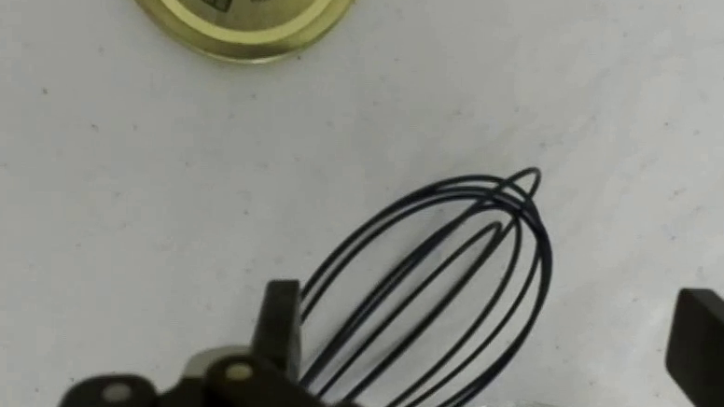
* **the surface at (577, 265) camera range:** 9.3 in
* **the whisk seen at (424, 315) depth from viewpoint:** 9.0 in
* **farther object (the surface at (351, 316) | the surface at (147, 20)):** the surface at (351, 316)
